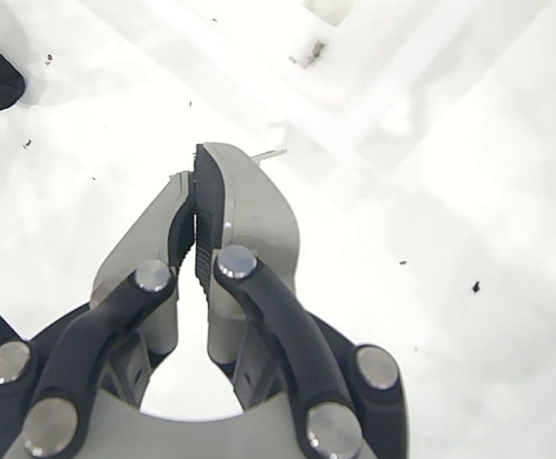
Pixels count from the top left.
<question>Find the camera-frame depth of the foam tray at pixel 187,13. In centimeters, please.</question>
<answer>Roughly 20.4 cm.</answer>
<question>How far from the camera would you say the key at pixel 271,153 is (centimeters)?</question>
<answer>The camera is 25.4 cm from the key at pixel 271,153.</answer>
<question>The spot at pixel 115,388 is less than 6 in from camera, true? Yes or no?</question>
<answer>yes</answer>
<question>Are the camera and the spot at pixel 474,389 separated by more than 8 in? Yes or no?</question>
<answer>yes</answer>
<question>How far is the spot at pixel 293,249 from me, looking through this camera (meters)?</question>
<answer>Around 0.103 m.</answer>
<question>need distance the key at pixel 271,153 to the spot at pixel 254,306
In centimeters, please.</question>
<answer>That's roughly 18.3 cm.</answer>
